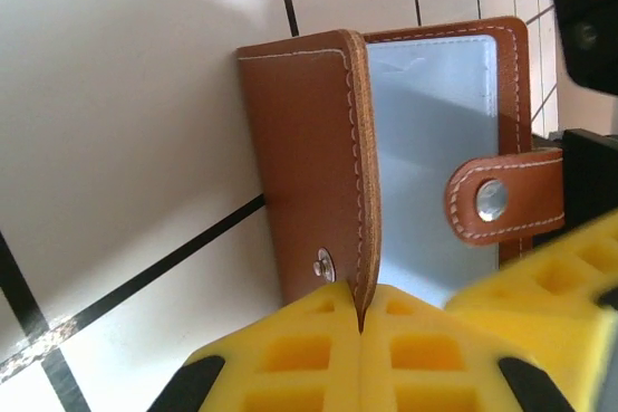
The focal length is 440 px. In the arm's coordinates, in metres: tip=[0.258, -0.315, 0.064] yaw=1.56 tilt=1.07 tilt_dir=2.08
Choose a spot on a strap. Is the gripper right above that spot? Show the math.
Strap: at (508, 200)
Going straight down, the gripper lands at: (197, 268)
Gap right in the picture ≈ 0.058 m
Gap up in the picture ≈ 0.018 m
Picture right, in the arm's axes = (cos(yaw), sin(yaw)) = (cos(1.56), sin(1.56)) = (0.011, 1.000)
Picture up, in the arm's axes = (-sin(yaw), cos(yaw)) = (-1.000, 0.011)
Move = gap right · picture right + gap up · picture up = 0.058 · (0.011, 1.000) + 0.018 · (-1.000, 0.011) = (-0.017, 0.058) m
New position = tip + move = (0.258, -0.315) + (-0.017, 0.058) = (0.241, -0.257) m
Distance to move = √((-0.017)² + 0.058²) = 0.060 m
Lined up (within 0.02 m)? 0.060 ≥ 0.02, so no
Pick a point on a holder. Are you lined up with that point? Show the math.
Holder: at (307, 166)
Going straight down, the gripper lands at: (197, 268)
Gap right in the picture ≈ 0.002 m
Gap up in the picture ≈ 0.030 m
Picture right, in the arm's axes = (cos(yaw), sin(yaw)) = (cos(1.56), sin(1.56)) = (0.011, 1.000)
Picture up, in the arm's axes = (-sin(yaw), cos(yaw)) = (-1.000, 0.011)
Move = gap right · picture right + gap up · picture up = 0.002 · (0.011, 1.000) + 0.030 · (-1.000, 0.011) = (-0.030, 0.002) m
New position = tip + move = (0.258, -0.315) + (-0.030, 0.002) = (0.228, -0.313) m
Distance to move = √((-0.030)² + 0.002²) = 0.030 m
Lined up (within 0.02 m)? 0.030 ≥ 0.02, so no
